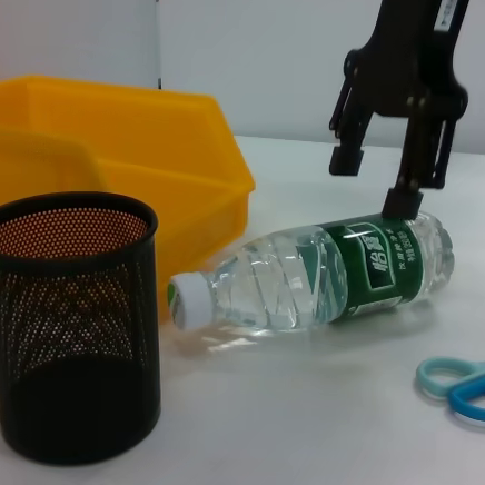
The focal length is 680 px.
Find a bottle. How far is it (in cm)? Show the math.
Pixel: (299, 278)
Opposite edges: (171, 308), (451, 243)
Apparent span = sqrt((451 - 171)^2 + (308 - 243)^2) = 287 px
Actual span ≈ 18.0 cm
Distance = focal length * actual span / apparent span = 680 * 18.0 / 287 = 42.6 cm
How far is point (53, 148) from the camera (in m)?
0.39
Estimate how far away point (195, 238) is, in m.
0.43
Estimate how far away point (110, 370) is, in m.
0.30
